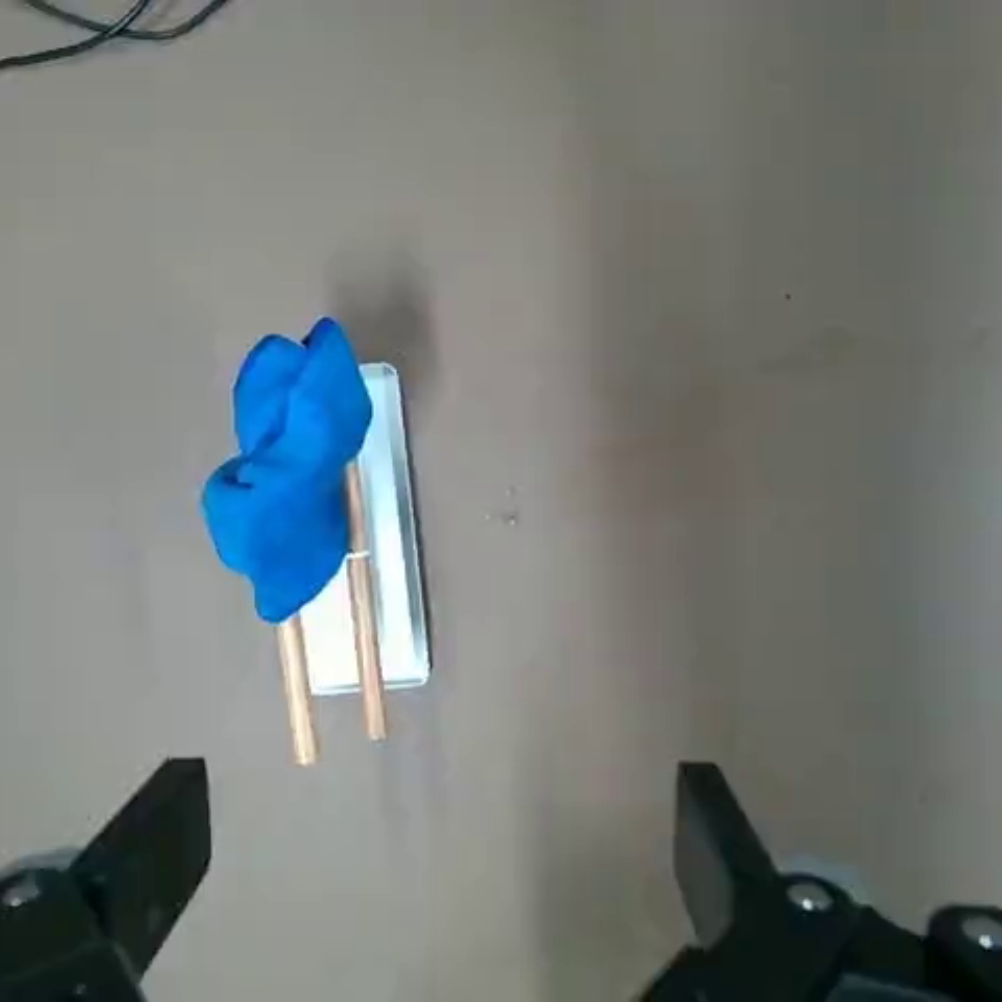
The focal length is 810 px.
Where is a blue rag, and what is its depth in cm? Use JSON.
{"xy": [274, 510], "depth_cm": 43.1}
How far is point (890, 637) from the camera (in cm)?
60.7
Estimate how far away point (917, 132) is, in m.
0.57
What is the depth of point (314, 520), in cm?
45.1
